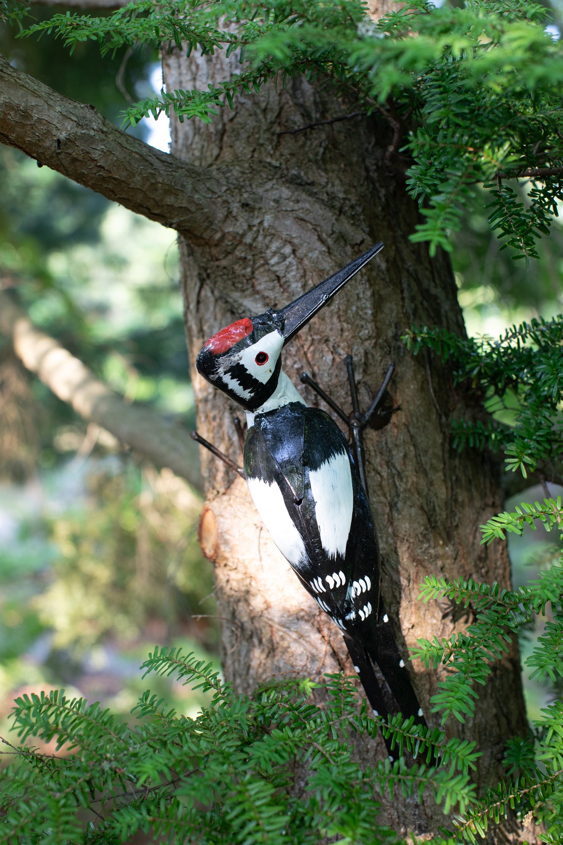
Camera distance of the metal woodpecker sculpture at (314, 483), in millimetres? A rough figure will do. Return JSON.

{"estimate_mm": 468}

